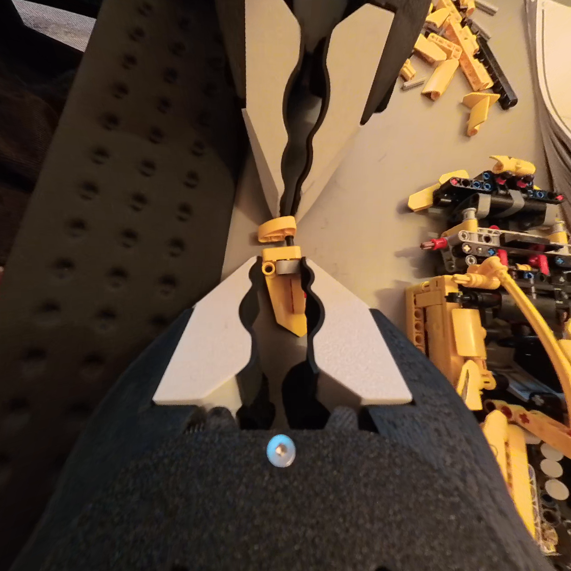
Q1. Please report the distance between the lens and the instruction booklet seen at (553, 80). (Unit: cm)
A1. 21.5 cm

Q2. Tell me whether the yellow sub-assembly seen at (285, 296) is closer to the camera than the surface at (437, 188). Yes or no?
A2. yes

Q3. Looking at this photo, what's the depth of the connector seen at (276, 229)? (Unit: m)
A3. 0.141 m

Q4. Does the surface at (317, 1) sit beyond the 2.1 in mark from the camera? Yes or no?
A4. yes

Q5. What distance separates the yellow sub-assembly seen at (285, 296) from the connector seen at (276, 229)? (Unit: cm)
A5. 4.1 cm

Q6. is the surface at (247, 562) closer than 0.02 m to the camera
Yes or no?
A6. no

